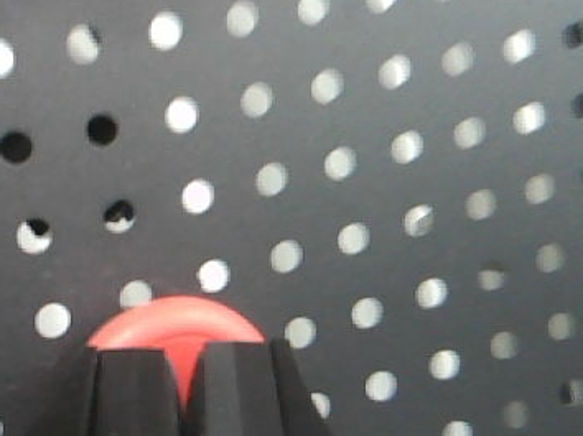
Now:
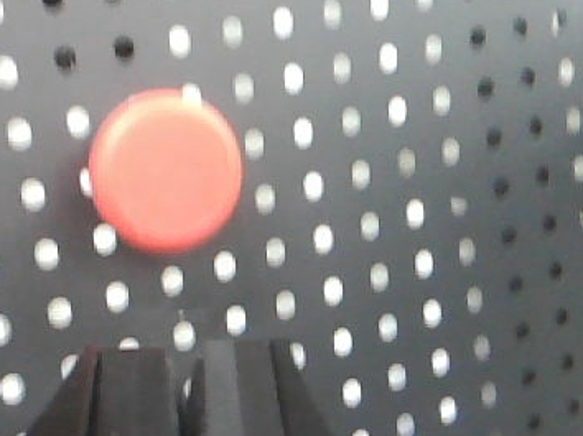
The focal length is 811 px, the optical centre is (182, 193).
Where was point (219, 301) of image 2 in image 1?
out of view
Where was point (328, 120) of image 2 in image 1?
[401, 292]
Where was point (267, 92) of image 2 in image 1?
[318, 259]
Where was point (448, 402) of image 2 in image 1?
out of view
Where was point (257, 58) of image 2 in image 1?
[305, 213]
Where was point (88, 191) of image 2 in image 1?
hidden
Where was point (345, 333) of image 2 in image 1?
out of view
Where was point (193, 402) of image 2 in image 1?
on the gripper
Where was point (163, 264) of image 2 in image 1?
out of view
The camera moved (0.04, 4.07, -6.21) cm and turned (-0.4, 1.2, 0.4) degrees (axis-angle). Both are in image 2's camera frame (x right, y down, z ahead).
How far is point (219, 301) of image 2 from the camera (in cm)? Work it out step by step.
Match in image 1: out of view, so can't triangulate
Depth by eye ~ 23.2 cm
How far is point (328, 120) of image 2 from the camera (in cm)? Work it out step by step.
Match in image 1: (401, 292)
Lens distortion: small
Without the rotation = (401, 292) rotated by (0.4, -1.2, -0.4) degrees = (383, 284)
Disparity in y = 284 - 120 = 164 px
Pixels from centre = 284 - 193 = 91 px
Depth = (focal length * move down - pixels from centre * move ahead) / disparity = (811 * 4.07 - 91 * (-6.21)) / 164 = (3300.77 - (-565.11)) / 164 = 3865.88 / 164 = 23.6 cm
